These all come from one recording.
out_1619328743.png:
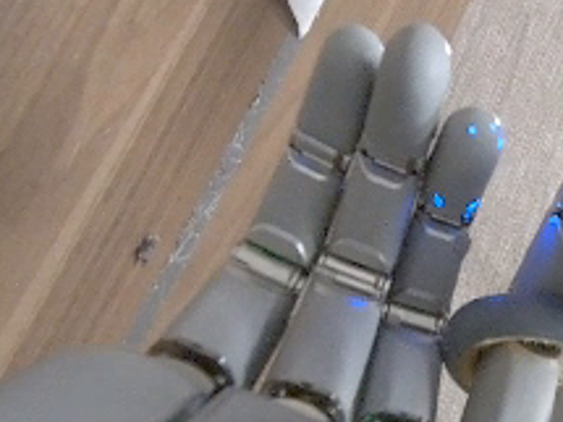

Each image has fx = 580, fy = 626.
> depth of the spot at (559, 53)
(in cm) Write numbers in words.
fifty-nine centimetres
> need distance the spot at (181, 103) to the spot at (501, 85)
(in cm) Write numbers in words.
forty centimetres
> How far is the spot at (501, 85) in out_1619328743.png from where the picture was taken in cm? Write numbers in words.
sixty centimetres
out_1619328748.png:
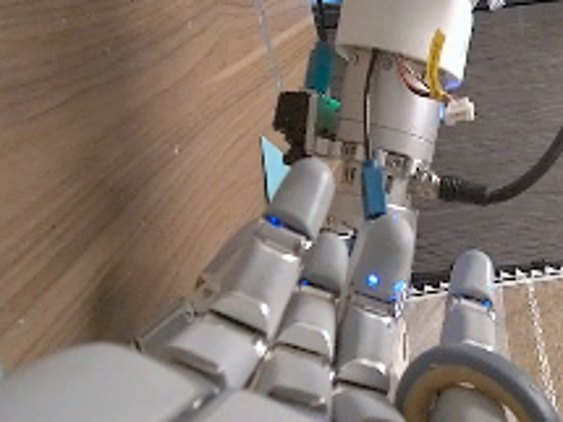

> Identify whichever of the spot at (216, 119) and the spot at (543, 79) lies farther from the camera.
the spot at (543, 79)
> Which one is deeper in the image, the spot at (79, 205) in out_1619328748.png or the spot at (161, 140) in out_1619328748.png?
the spot at (161, 140) in out_1619328748.png
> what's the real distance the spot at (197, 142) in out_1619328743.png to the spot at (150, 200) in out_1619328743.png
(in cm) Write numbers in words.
four centimetres
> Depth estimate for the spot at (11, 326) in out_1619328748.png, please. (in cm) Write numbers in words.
twenty-nine centimetres
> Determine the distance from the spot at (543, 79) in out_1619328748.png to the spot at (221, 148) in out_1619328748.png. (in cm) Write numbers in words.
one hundred sixty-six centimetres
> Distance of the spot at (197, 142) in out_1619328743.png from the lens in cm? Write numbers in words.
thirty-three centimetres
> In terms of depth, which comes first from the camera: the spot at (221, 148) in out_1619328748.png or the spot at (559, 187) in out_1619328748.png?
the spot at (221, 148) in out_1619328748.png
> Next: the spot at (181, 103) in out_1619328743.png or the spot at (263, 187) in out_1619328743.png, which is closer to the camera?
the spot at (181, 103) in out_1619328743.png
